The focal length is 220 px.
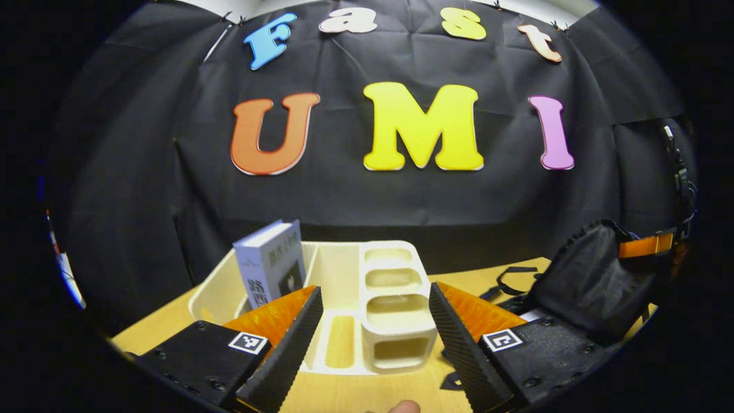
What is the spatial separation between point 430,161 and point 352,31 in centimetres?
60.7

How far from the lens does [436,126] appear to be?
54.4cm

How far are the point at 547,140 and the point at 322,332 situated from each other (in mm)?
829

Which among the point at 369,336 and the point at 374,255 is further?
the point at 374,255

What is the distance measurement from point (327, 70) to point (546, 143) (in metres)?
0.746

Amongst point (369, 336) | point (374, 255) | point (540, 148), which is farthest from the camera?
point (540, 148)

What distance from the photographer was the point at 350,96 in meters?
0.558

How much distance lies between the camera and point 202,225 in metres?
0.599

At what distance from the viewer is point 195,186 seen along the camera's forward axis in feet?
1.884

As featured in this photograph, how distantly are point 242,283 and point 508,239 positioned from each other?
2.297ft

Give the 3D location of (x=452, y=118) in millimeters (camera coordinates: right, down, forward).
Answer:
(239, -281, 536)

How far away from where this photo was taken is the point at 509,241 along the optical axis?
0.564 metres

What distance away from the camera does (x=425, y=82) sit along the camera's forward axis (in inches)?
21.01

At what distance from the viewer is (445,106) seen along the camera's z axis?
534 millimetres

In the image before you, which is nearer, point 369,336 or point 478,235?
point 369,336

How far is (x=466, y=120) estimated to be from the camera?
532mm

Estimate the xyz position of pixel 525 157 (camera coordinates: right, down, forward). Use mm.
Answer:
(483, -166, 524)

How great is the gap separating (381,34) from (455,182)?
632 millimetres

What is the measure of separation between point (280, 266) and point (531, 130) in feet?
2.527

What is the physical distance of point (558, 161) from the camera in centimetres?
47.0

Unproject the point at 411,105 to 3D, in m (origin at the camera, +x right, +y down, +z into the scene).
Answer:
(0.123, -0.323, 0.545)

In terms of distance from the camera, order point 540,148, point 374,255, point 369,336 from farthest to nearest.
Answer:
point 540,148 > point 374,255 > point 369,336

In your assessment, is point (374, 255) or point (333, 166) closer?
point (374, 255)
